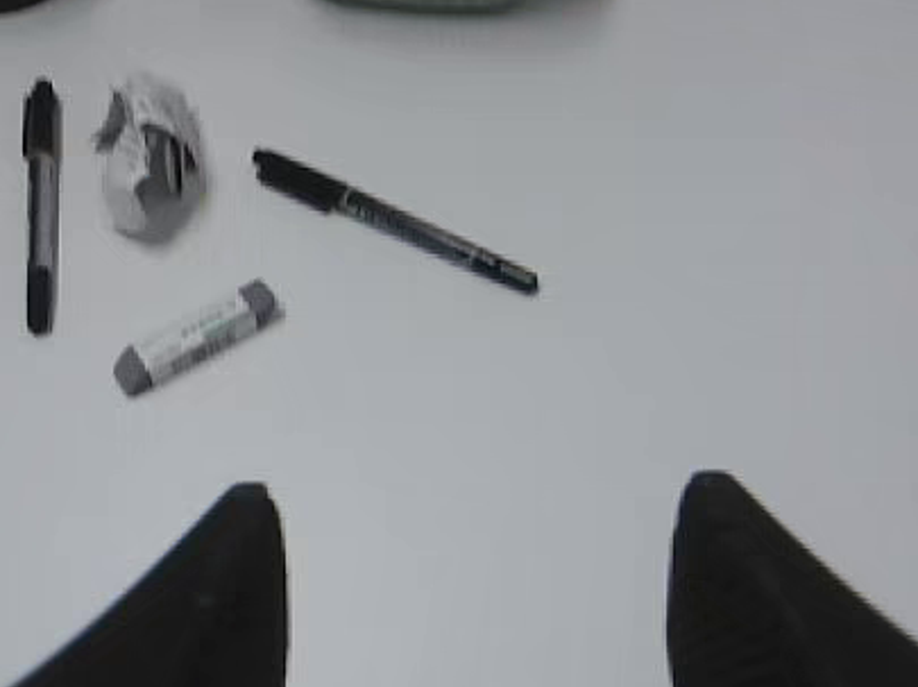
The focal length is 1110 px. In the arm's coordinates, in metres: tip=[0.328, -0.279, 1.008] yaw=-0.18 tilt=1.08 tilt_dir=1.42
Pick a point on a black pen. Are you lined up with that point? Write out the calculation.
Black pen: pixel (286, 175)
Spot straight below the gripper: below the image
Gap right in the image: about -0.089 m
Gap up in the image: about 0.286 m
Image right, in the arm's axes = (cos(yaw), sin(yaw)) = (cos(-0.18), sin(-0.18)) = (0.984, -0.179)
Image up, in the arm's axes = (-sin(yaw), cos(yaw)) = (0.179, 0.984)
Move = gap right * image right + gap up * image up = -0.089 * (0.984, -0.179) + 0.286 * (0.179, 0.984) = (-0.036, 0.297) m
New position = tip + move = (0.328, -0.279) + (-0.036, 0.297) = (0.292, 0.018) m
Distance to move = sqrt((-0.036)^2 + 0.297^2) = 0.299 m
Lined up (within 0.02 m)? 0.299 >= 0.02, so no
